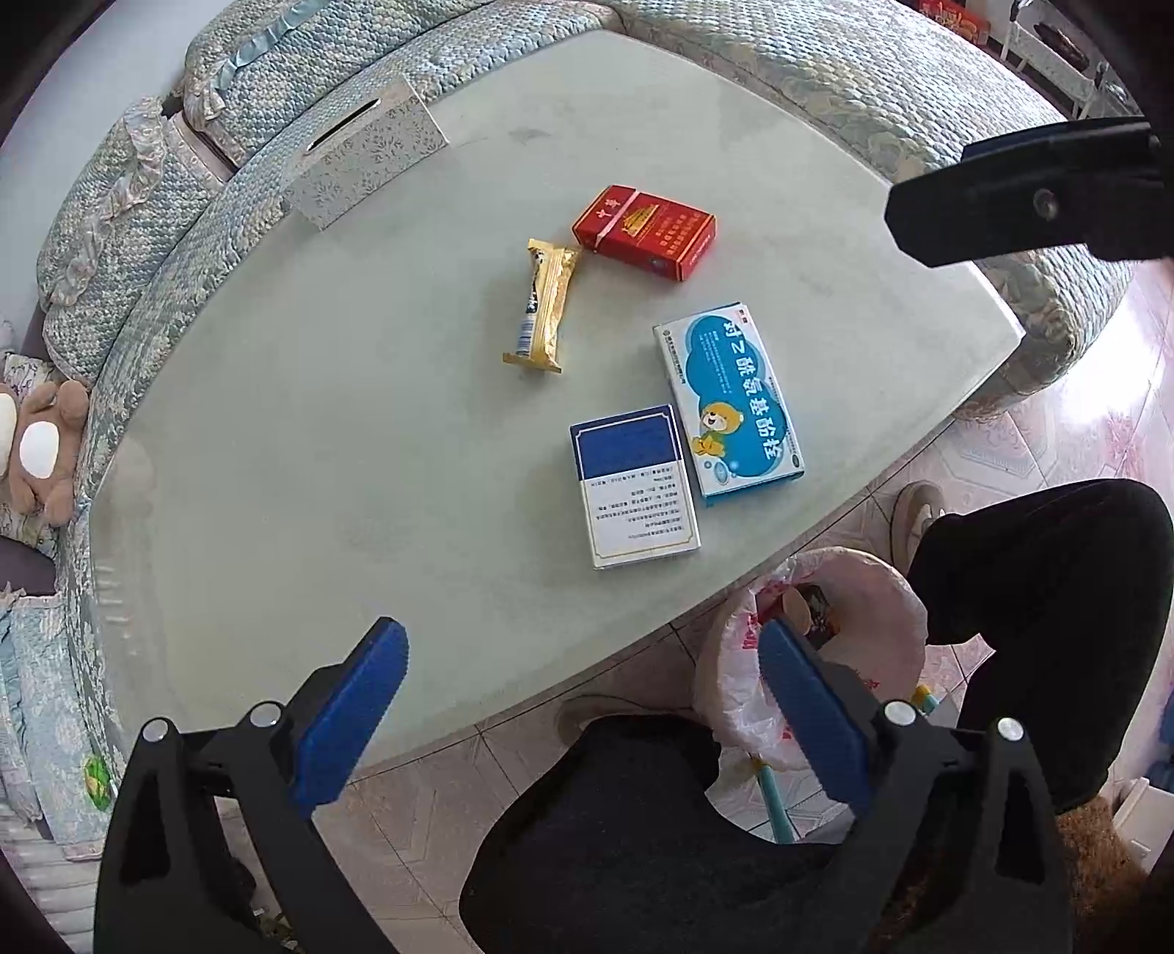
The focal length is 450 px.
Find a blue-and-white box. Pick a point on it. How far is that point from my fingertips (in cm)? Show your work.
Where the fingertips would meet: at (580, 611), depth ≈ 13.1 cm
Blue-and-white box: at (633, 478), depth ≈ 24.9 cm
Ahead = object depth - fingertip depth = 24.9 - 13.1 = 11.8 cm
Right of the fingertips ≈ 2.9 cm
Down from the fingertips ≈ -4.3 cm
Total distance = √(ahead² + right² + down²) = √(11.8² + 2.9² + (-4.3)²) = 12.9 cm
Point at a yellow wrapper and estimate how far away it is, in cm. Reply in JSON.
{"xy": [552, 263], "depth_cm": 28.1}
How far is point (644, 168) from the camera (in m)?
0.314
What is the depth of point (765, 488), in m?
0.252
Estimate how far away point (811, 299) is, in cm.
26.2
